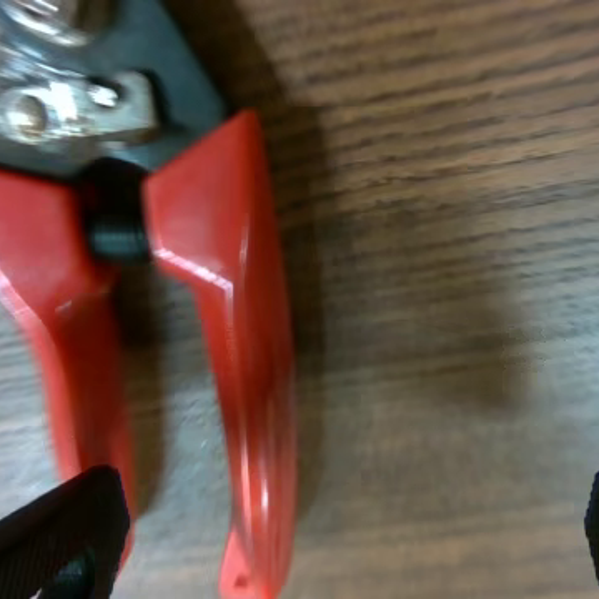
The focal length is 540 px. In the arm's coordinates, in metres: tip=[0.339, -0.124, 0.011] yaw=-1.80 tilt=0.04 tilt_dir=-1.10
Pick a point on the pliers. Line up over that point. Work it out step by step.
Pliers: pixel (103, 100)
Going straight down, the gripper lands at: (352, 423)
Gap right in the image: about -0.036 m
Gap up in the image: about 0.066 m
Image right, in the arm's axes = (cos(yaw), sin(yaw)) = (cos(-1.80), sin(-1.80)) = (-0.227, -0.974)
Image up, in the arm's axes = (-sin(yaw), cos(yaw)) = (0.974, -0.227)
Move = gap right * image right + gap up * image up = -0.036 * (-0.227, -0.974) + 0.066 * (0.974, -0.227) = (0.072, 0.020) m
Target = tip + move = (0.339, -0.124) + (0.072, 0.020) = (0.411, -0.104) m
Distance to move = sqrt(0.072^2 + 0.020^2) = 0.075 m
Lined up before the move (within 0.02 m)? 0.075 >= 0.02, so no
